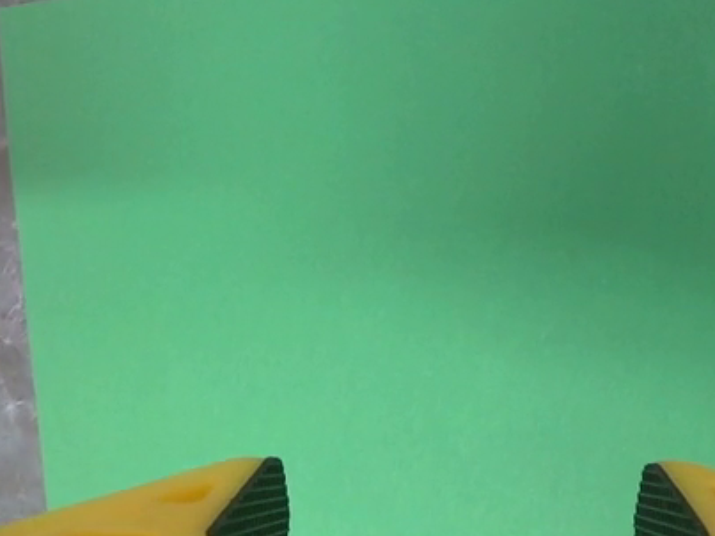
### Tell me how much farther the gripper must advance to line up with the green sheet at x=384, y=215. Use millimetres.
It's 66mm.

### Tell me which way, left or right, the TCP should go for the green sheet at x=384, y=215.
From what I can see, left.

